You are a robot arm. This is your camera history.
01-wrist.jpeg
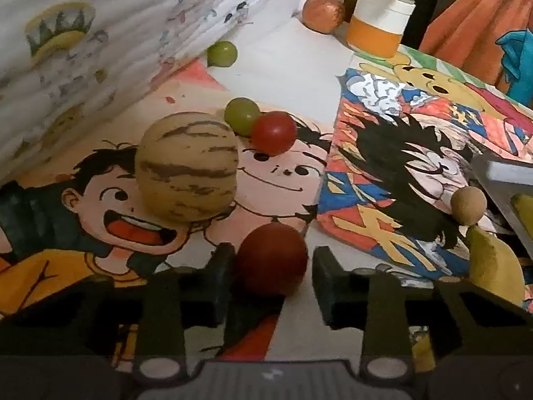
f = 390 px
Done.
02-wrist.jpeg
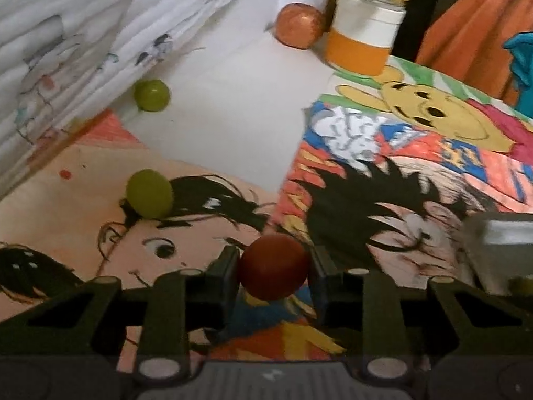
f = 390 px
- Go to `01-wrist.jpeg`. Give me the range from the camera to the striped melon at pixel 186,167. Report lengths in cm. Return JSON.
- {"value_cm": 16.0}
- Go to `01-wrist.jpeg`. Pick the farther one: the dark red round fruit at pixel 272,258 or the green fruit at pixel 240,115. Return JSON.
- {"value": "green fruit"}
